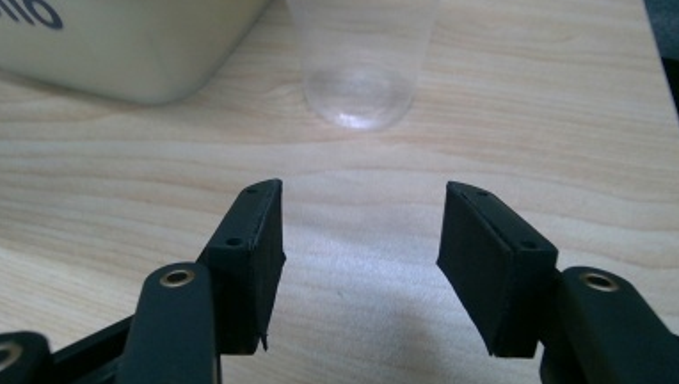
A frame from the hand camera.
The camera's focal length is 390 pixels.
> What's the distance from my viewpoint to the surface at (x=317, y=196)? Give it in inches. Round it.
6 in
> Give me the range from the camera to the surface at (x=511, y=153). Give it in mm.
161 mm
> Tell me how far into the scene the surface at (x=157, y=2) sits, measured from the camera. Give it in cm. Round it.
14 cm
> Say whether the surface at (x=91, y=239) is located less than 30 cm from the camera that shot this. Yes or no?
yes
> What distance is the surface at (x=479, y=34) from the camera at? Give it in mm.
205 mm
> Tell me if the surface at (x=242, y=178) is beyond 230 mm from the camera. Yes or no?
no
